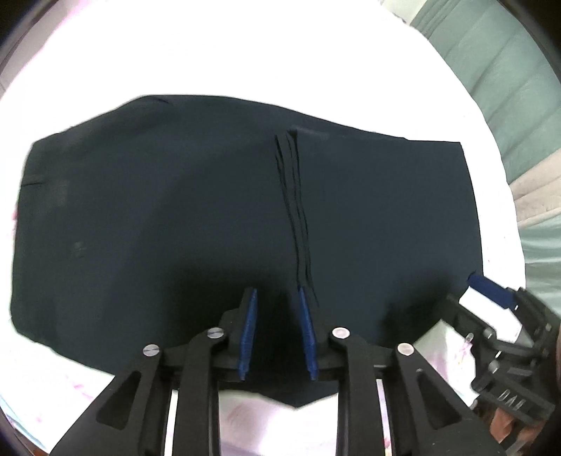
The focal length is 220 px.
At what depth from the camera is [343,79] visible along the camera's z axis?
0.739 feet

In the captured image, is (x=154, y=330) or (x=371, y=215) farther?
(x=371, y=215)

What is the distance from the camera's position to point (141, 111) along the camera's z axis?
0.156 meters

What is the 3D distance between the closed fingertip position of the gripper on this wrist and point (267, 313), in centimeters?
2.5

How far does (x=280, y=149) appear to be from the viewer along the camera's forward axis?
179 millimetres

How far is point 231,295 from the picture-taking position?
0.140 meters

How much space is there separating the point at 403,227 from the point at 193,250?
0.628 ft

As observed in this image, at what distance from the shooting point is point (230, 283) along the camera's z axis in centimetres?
14.2

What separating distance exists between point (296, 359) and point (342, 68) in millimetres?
351

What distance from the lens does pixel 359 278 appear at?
0.551 feet

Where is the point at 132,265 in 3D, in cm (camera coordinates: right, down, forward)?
(-10.4, 1.9, 12.8)

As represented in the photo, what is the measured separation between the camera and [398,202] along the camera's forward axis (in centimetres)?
19.4

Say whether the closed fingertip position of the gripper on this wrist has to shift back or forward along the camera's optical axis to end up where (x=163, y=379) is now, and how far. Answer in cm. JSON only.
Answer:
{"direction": "back", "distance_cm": 7.0}

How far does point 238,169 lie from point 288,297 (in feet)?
0.348

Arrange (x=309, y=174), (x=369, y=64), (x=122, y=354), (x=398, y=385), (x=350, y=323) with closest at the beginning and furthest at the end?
1. (x=398, y=385)
2. (x=122, y=354)
3. (x=350, y=323)
4. (x=309, y=174)
5. (x=369, y=64)

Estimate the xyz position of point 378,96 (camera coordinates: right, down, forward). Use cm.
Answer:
(14.2, -19.9, 23.0)

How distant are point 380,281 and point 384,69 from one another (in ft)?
1.076

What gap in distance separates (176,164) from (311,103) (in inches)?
6.41

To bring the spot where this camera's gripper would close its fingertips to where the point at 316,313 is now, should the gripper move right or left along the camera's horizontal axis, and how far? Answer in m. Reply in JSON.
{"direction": "right", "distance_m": 0.019}

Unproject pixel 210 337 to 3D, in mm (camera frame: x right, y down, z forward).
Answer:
(-28, 41, 79)

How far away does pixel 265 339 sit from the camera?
0.142m

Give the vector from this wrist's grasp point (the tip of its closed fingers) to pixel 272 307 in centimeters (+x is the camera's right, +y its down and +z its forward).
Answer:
(-0.4, 1.5, 1.7)

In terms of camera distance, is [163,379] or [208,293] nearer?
[163,379]

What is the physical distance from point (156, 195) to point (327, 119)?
19.0cm

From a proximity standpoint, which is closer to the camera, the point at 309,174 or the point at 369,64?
the point at 309,174

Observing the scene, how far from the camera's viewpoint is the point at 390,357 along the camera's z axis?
6.9 cm

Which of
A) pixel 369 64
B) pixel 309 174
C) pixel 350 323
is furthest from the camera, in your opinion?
pixel 369 64
